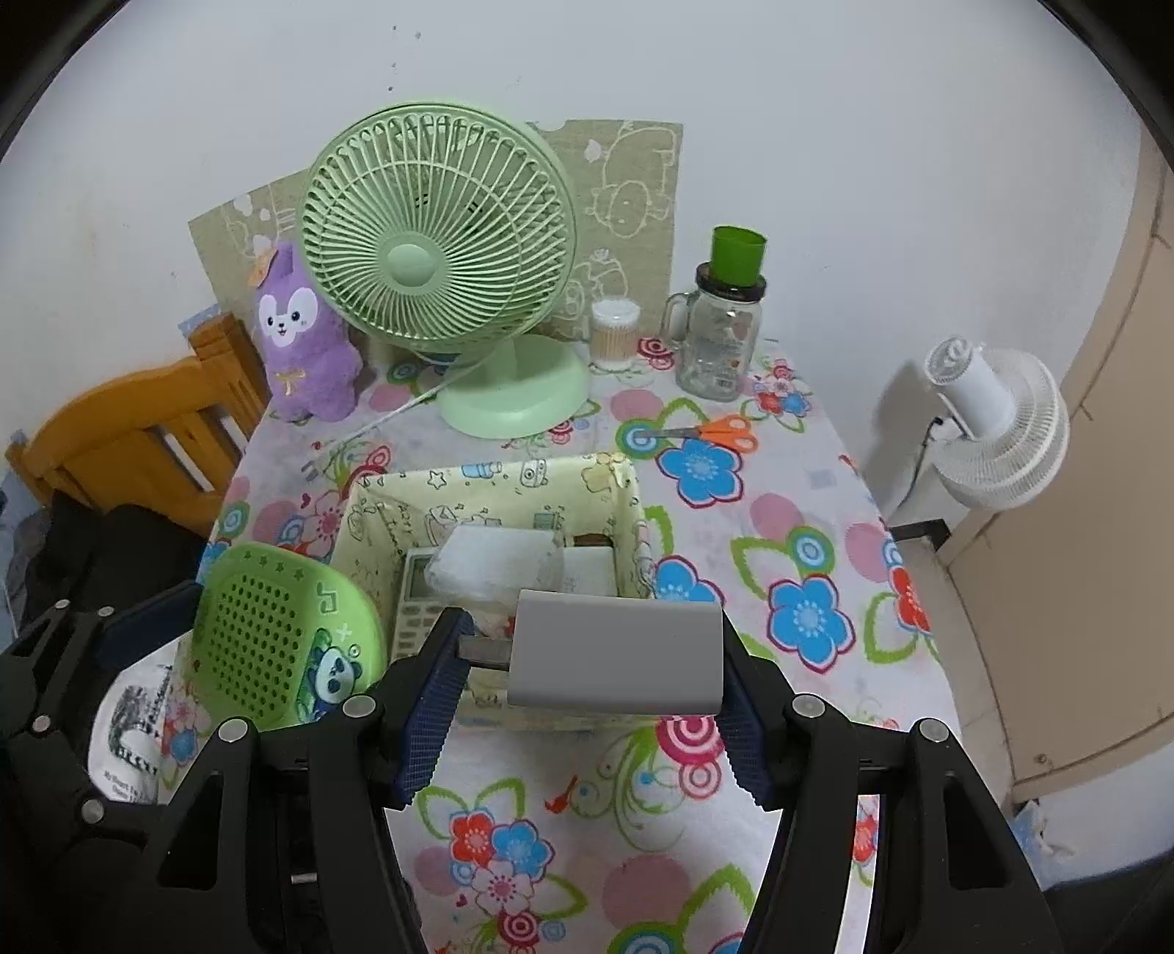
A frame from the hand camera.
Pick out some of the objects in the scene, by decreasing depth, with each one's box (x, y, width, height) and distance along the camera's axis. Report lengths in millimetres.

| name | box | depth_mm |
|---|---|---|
| white plastic container | [589, 298, 52, 73] | 462 |
| orange-handled scissors | [643, 415, 116, 39] | 441 |
| purple plush toy | [258, 242, 104, 180] | 418 |
| glass mason jar mug | [660, 263, 106, 139] | 405 |
| green plastic cup | [710, 225, 57, 63] | 344 |
| fabric storage basket | [331, 453, 322, 278] | 314 |
| green desk fan | [300, 102, 288, 336] | 233 |
| green plastic strainer | [192, 542, 195, 188] | 119 |

